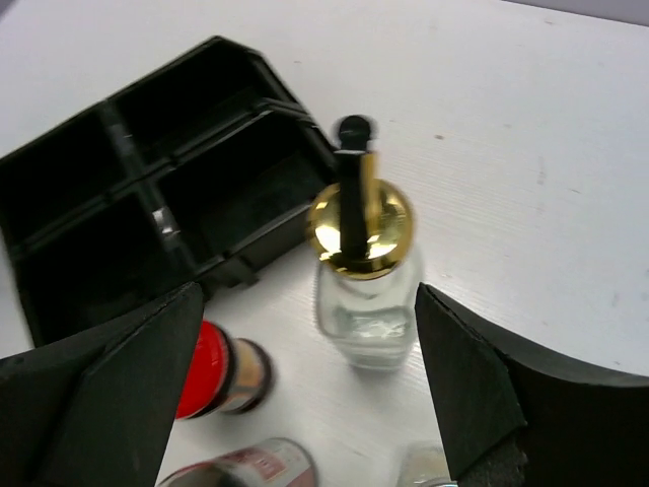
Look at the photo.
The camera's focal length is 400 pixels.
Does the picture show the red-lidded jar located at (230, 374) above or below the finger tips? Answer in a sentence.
The red-lidded jar located at (230, 374) appears below the finger tips in the picture.

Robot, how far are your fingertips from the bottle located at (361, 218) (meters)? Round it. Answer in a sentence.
The gap from the gripper tips to the bottle located at (361, 218) is around 0.05 meters.

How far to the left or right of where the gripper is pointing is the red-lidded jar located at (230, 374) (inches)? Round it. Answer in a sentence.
Measured left/right from the fingertips, the red-lidded jar located at (230, 374) sits 2 inches left.

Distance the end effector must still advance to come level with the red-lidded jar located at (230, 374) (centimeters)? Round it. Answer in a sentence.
In the pointing direction, the distance still to close between the jaws and the red-lidded jar located at (230, 374) is 2 centimeters.

